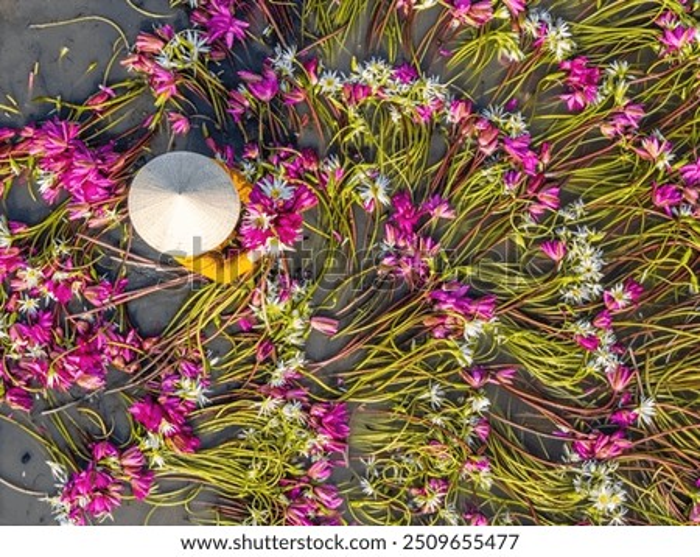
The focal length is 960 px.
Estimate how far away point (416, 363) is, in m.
4.124
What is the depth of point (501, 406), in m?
4.208
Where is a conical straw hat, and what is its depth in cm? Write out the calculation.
Location: (184, 204)
Edge pixels: (129, 190), (237, 217)
Size in pixels = sqrt((237 - 129)^2 + (217 - 190)^2) = 111 px
Actual size: about 42.0 cm
Depth = focal length * actual size / size in pixels = 960 * 42.0 / 111 = 363.2 cm
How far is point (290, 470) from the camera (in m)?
4.131
